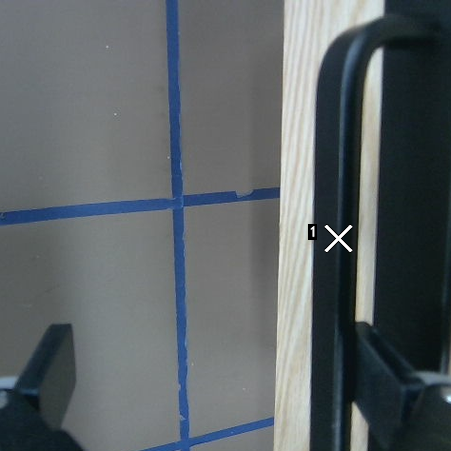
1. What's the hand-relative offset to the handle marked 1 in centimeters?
3.5 cm right, then 4.2 cm up, then 2.6 cm back.
